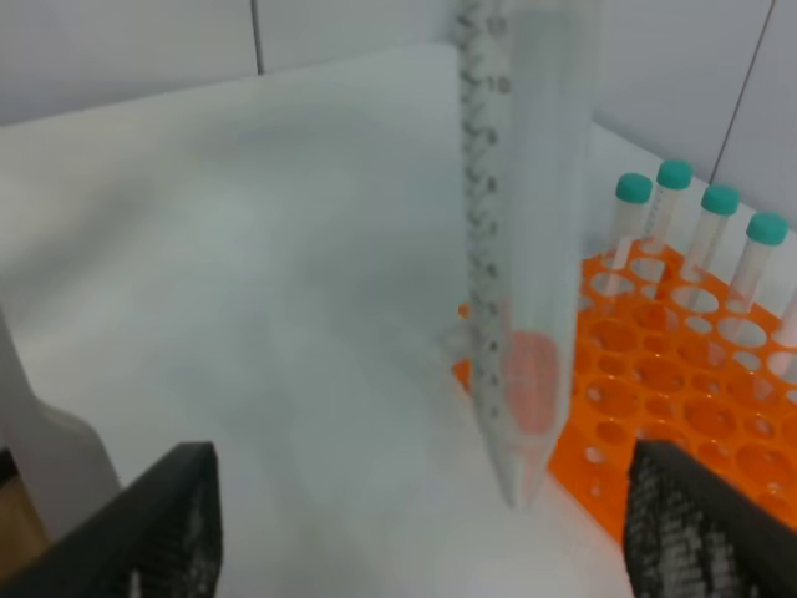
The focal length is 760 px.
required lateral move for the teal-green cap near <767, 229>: right
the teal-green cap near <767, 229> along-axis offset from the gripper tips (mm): 304
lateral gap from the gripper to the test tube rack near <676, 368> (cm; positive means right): 15.7
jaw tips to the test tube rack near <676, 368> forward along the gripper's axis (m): 0.269
